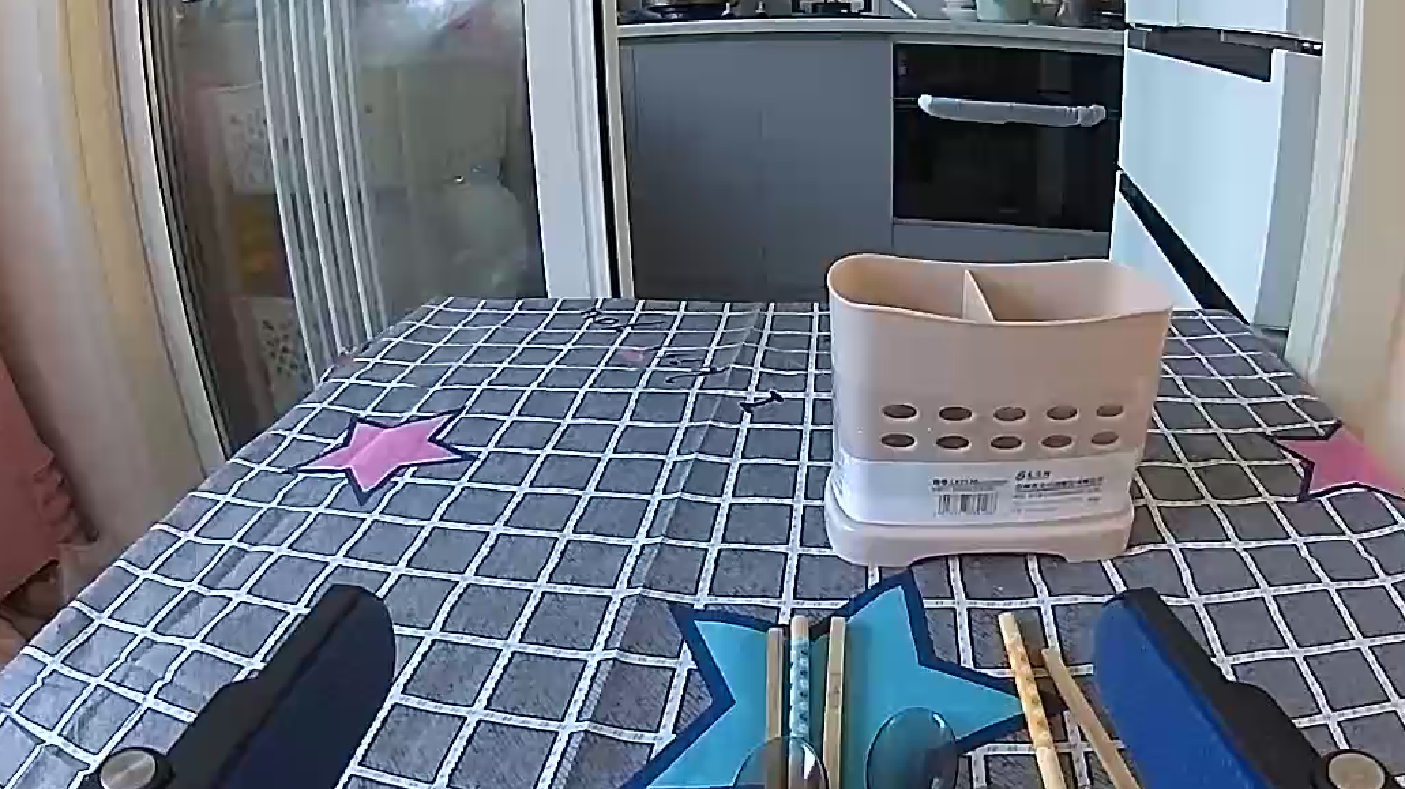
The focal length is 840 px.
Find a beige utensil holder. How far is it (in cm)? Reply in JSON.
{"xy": [992, 394], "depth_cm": 35.0}
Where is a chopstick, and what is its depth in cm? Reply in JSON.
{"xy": [1015, 646], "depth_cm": 32.1}
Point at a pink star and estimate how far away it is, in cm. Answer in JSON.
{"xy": [379, 450], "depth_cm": 50.8}
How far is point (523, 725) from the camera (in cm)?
29.9
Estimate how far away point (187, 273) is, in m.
0.97
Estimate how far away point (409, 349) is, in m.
0.67
